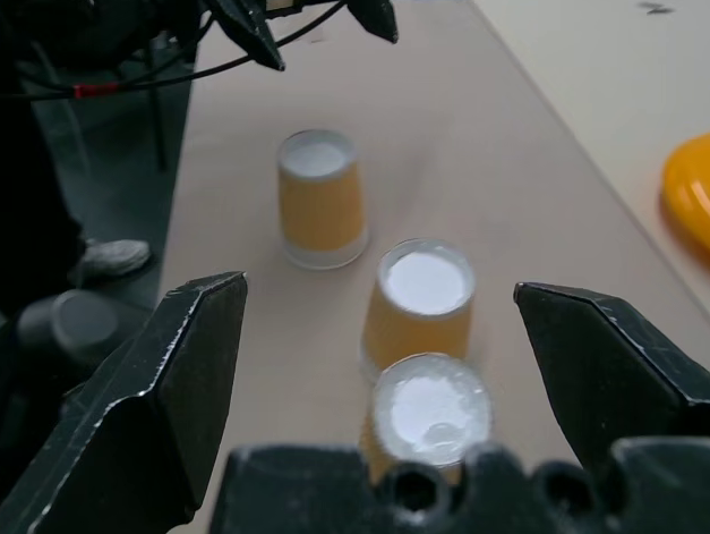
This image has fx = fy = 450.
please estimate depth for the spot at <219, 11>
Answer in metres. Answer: About 0.217 m from the camera.
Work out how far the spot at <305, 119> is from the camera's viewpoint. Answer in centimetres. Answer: That's 46.6 cm.
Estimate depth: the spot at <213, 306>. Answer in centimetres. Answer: 7.7 cm.
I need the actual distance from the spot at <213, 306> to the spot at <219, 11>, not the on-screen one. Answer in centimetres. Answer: I'd say 19.7 cm.
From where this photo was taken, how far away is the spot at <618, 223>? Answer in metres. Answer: Close to 0.371 m.
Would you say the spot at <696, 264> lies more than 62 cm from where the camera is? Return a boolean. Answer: false
